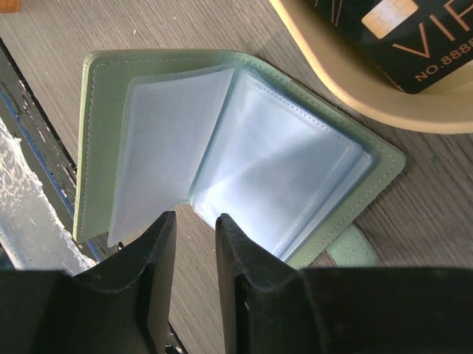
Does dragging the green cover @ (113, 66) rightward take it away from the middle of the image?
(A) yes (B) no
(B)
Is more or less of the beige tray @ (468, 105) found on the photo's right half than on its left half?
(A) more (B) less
(A)
